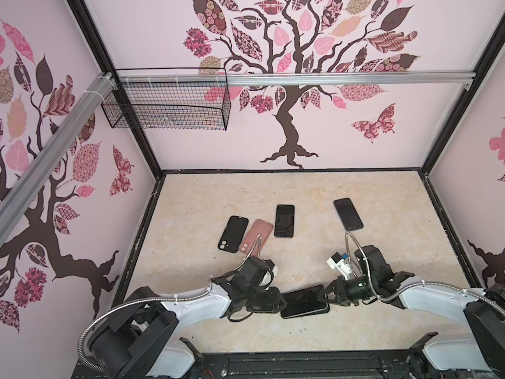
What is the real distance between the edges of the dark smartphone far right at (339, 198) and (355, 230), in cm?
14.5
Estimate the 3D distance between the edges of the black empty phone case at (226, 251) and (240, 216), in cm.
14.6
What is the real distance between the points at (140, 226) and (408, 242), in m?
1.016
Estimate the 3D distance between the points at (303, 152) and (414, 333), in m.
0.772
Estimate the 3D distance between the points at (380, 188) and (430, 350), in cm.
67.5
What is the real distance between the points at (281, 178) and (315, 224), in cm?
26.6
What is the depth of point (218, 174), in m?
1.240
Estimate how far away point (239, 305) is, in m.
0.669
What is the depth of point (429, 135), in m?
1.177
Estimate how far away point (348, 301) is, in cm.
75.2
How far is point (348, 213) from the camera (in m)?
1.089
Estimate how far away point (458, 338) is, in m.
0.575
